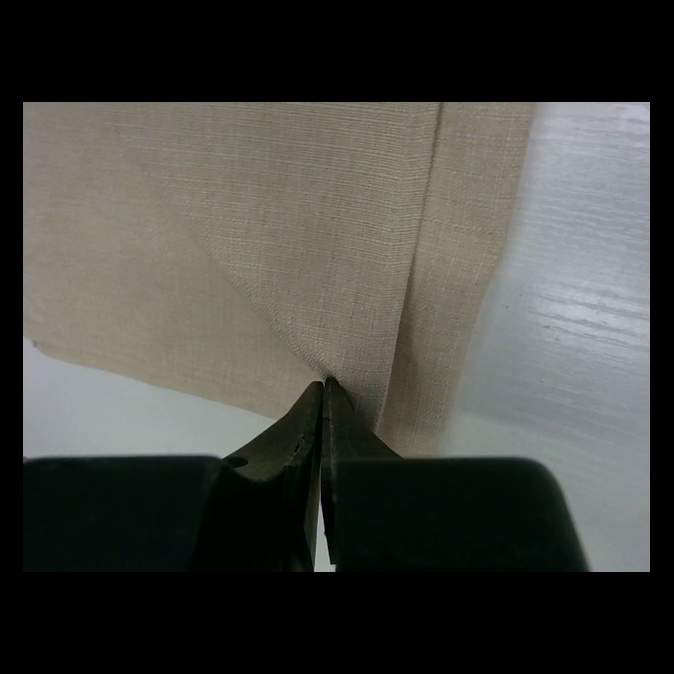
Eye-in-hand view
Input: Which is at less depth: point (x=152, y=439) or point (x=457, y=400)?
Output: Point (x=457, y=400).
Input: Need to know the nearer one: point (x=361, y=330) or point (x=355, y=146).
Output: Point (x=355, y=146).
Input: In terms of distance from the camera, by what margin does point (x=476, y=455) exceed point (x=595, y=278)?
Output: About 5.0 centimetres.
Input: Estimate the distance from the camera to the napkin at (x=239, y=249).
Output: About 15.2 centimetres.
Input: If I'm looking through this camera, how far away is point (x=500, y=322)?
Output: About 13.7 centimetres.
